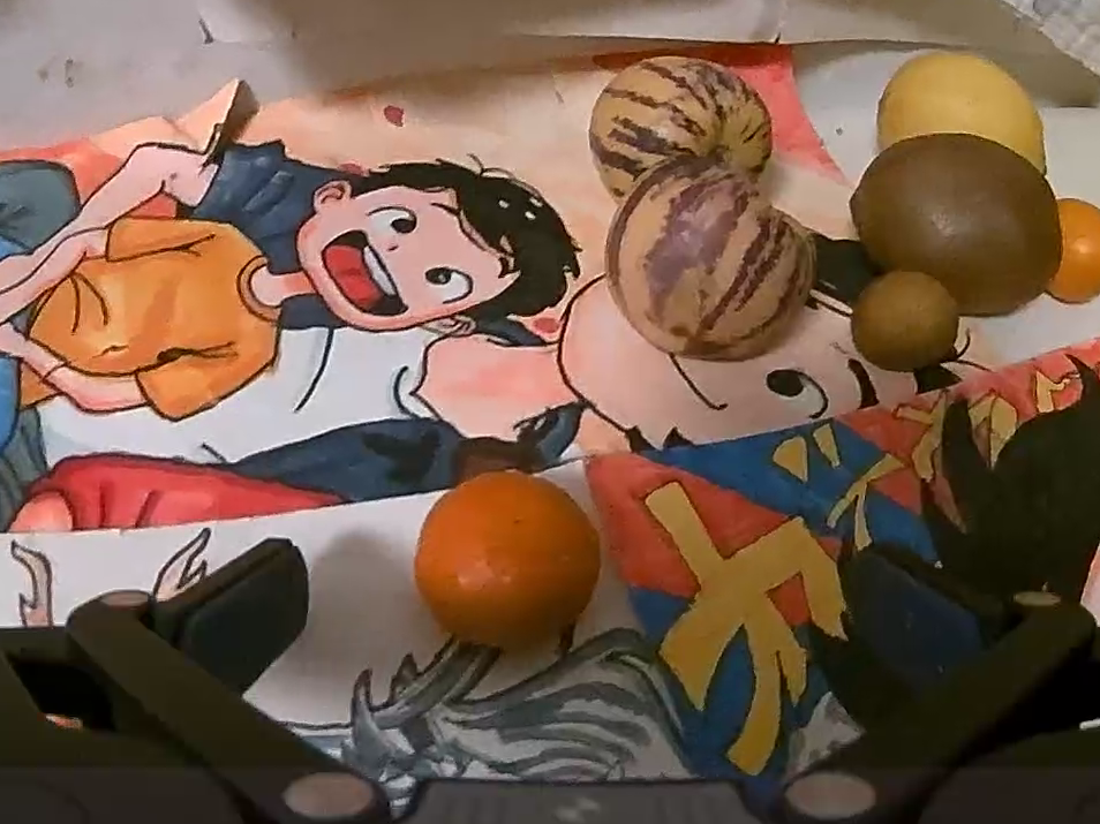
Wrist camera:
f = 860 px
If this image were rotated 180 degrees, on which side of the small orange at (506, 559) would the brown kiwi at (956, 222) be, right or left?
left

To make space for a caption beside the small kiwi at (904, 320), away from the small orange at (506, 559), should the image be padded on the left or right edge?
right

Which direction, left or right, is a sideways-moving arm going if it passes over the tiny orange at (1083, 251) before the small kiwi at (904, 320)?
left

